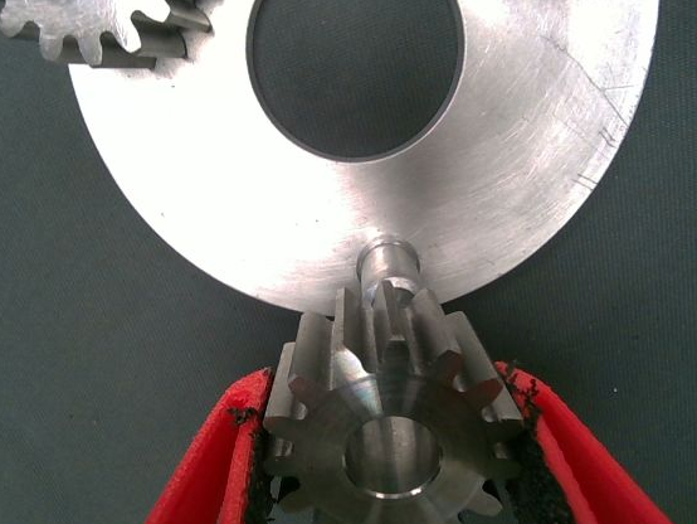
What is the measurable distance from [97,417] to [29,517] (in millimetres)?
57

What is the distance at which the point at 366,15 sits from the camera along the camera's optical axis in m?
0.112

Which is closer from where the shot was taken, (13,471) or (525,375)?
(525,375)

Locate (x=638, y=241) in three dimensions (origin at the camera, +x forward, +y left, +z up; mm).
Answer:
(134, -80, 6)

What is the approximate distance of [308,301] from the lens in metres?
0.135

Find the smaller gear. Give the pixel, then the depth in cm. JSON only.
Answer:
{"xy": [386, 442], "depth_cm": 8.2}

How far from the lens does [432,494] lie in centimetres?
7.9

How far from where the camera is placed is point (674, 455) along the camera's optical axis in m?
0.161

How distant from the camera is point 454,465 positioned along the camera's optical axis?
7.8 centimetres

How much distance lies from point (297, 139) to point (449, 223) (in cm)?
4.5

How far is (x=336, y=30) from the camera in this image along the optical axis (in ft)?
0.372

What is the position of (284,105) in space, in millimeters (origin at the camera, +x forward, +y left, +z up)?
(120, 16, 39)

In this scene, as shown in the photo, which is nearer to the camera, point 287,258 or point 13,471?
point 287,258

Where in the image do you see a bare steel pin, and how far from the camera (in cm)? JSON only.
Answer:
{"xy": [389, 260], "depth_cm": 11.8}

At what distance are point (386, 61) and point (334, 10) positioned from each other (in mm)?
17

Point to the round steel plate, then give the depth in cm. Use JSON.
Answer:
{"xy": [537, 146], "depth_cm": 11.8}

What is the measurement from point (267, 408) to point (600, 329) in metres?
0.110

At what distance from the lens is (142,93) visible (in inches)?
4.49

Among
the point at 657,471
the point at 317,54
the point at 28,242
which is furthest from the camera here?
the point at 657,471

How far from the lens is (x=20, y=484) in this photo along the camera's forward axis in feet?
0.559
